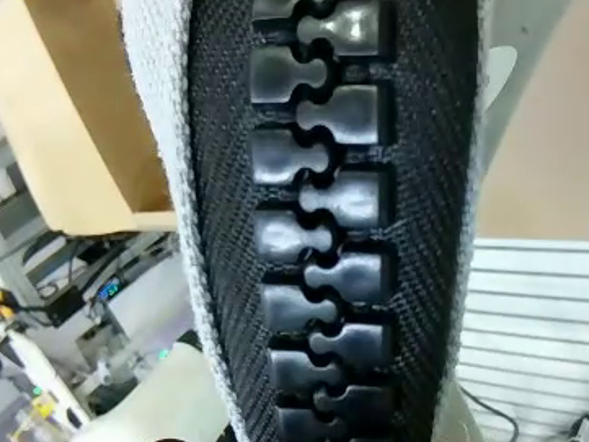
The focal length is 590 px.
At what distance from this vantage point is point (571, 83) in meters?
0.304

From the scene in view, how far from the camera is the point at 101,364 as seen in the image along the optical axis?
225.8 cm

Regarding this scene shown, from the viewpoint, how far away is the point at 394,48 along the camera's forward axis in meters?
0.052

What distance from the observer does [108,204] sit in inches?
20.95

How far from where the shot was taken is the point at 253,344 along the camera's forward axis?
2.48 inches

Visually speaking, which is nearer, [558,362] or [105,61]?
[105,61]

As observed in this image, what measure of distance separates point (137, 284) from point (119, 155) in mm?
1987

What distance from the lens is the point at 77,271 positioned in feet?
7.504

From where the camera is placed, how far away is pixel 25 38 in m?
0.473

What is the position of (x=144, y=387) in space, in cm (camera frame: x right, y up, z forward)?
(-16.7, -18.1, 62.4)

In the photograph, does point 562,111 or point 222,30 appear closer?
point 222,30

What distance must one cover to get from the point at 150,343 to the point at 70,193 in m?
1.965

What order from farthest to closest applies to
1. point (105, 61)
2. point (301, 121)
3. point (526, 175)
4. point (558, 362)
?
point (558, 362)
point (105, 61)
point (526, 175)
point (301, 121)

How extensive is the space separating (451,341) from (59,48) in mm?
489

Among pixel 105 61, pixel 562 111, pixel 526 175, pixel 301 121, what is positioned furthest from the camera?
pixel 105 61

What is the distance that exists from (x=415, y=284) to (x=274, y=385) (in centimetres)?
1.9

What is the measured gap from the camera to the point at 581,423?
618mm

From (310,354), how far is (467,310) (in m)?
0.630

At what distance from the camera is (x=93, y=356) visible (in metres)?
2.315

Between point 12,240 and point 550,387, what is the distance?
6.151ft

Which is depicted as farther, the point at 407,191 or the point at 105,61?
the point at 105,61

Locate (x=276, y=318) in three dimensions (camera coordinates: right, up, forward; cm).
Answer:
(-0.2, -1.0, 6.1)

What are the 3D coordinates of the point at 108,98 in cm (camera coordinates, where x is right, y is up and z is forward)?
(-16.5, 10.8, 50.5)
